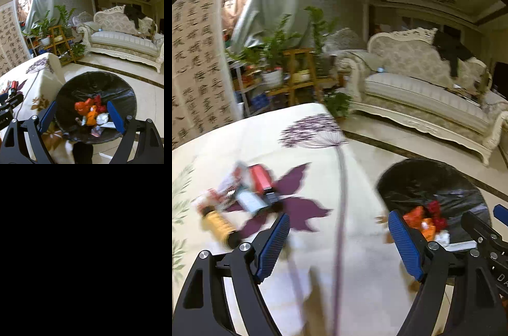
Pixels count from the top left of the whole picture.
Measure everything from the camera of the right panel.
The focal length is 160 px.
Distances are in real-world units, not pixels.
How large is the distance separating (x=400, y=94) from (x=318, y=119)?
1198 millimetres

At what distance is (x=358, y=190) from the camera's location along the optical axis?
183mm

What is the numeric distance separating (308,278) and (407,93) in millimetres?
1426

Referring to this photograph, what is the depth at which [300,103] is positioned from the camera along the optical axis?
1.25m

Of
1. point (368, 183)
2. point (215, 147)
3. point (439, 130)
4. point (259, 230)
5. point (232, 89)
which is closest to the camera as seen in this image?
point (259, 230)

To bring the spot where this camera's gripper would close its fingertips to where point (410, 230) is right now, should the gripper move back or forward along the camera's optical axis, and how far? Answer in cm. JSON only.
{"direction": "back", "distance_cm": 4.4}

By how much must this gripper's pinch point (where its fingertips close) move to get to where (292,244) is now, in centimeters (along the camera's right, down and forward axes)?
(-4.5, 3.5, 0.8)

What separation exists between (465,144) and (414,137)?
0.54 m

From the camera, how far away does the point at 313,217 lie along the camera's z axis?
6.26 inches

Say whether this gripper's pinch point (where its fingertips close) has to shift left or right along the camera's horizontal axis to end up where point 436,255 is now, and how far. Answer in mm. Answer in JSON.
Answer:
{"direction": "right", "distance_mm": 52}

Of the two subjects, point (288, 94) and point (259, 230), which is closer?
point (259, 230)

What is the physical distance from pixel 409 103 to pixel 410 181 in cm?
112.7

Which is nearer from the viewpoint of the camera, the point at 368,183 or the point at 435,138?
the point at 368,183

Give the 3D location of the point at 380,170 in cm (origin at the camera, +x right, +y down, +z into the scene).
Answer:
(28.5, 1.8, 108.5)

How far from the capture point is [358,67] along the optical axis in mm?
1258

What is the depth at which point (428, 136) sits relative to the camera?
4.579 ft

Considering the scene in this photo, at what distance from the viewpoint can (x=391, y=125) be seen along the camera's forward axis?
1.53 meters

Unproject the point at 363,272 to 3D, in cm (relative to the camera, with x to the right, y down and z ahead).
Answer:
(2.1, 9.2, 11.7)

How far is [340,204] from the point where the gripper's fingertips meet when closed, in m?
0.04

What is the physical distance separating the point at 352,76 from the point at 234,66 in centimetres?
105.6

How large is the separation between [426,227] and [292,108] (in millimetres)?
413

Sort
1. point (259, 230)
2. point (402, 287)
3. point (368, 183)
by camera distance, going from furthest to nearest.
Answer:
point (368, 183), point (259, 230), point (402, 287)

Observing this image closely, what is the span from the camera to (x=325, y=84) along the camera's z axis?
223.4 centimetres

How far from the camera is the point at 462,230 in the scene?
24.5 cm

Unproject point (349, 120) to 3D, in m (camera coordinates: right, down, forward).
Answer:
(0.097, -0.484, 1.576)

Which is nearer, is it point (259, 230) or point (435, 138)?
point (259, 230)

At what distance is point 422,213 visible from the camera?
0.29 meters
